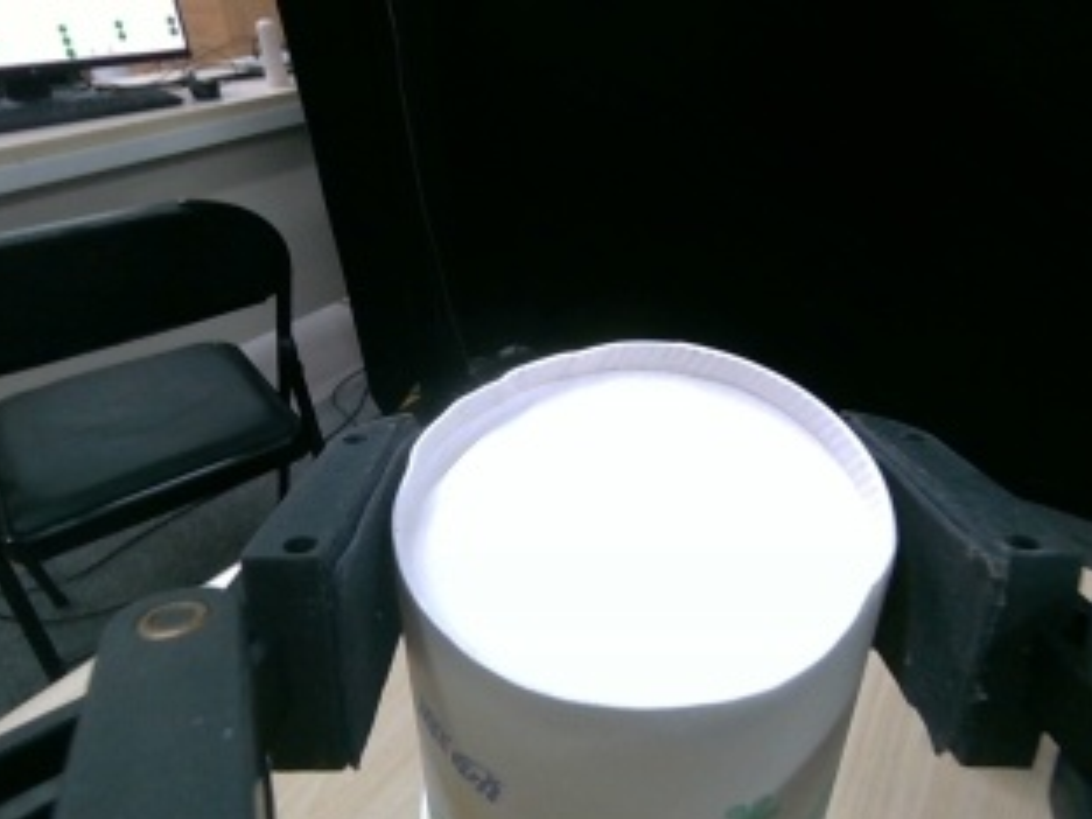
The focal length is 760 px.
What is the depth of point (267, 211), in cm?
166.5
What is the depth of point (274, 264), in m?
1.003
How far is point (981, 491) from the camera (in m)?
0.083
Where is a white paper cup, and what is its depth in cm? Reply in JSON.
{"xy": [642, 512], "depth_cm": 8.6}
